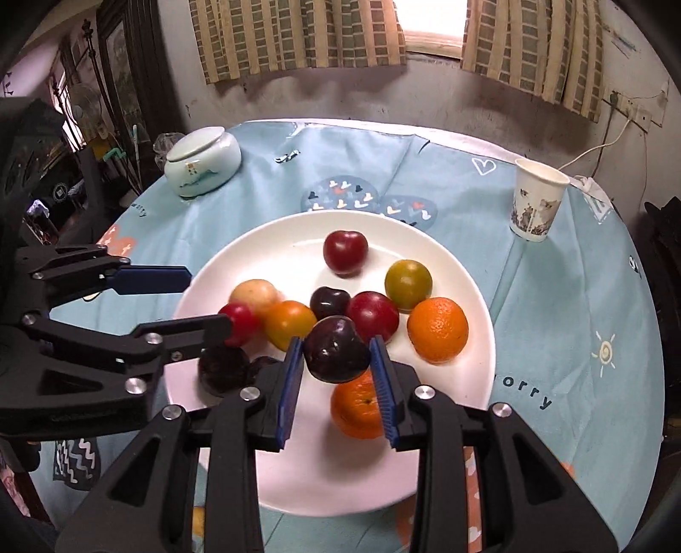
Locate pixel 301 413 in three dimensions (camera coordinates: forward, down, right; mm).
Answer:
(168, 97, -25)

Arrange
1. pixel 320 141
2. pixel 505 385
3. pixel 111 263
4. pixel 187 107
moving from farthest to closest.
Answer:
1. pixel 187 107
2. pixel 320 141
3. pixel 505 385
4. pixel 111 263

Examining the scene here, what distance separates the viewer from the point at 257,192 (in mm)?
341

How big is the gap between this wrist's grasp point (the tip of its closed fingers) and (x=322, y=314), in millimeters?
69

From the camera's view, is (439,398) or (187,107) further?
(187,107)

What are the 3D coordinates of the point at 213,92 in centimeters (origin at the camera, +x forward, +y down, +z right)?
(97.1, -94.6, -63.0)

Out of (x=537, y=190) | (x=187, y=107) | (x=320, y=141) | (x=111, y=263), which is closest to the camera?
(x=111, y=263)

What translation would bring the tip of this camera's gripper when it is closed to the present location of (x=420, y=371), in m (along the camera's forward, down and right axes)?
(0.049, 0.033, 0.060)

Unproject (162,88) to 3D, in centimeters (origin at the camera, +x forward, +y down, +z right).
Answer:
(89.7, -103.2, -95.1)

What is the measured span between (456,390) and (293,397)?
0.413ft

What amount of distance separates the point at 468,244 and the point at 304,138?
0.349m

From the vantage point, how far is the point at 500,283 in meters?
0.217

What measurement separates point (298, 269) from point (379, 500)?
0.203 meters

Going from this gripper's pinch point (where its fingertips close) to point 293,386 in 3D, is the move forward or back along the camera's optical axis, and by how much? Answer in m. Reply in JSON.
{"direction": "back", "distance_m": 0.038}

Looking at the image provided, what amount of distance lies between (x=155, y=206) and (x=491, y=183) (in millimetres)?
545

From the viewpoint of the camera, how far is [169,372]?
0.536 ft

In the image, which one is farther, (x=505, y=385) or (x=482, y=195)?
(x=482, y=195)

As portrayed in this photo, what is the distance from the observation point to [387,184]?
0.326m

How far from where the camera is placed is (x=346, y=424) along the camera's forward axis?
0.141 meters

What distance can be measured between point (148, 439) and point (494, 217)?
35.2 centimetres

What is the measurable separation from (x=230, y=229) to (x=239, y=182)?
0.368 feet

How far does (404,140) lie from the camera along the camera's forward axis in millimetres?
388

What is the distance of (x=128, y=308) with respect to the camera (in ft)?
0.802

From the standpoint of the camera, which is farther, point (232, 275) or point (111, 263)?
point (232, 275)

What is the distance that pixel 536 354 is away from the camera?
17.0 cm

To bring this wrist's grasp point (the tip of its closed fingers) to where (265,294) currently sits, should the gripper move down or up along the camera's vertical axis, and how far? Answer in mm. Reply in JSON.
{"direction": "up", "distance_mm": 24}

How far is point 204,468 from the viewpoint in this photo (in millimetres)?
143
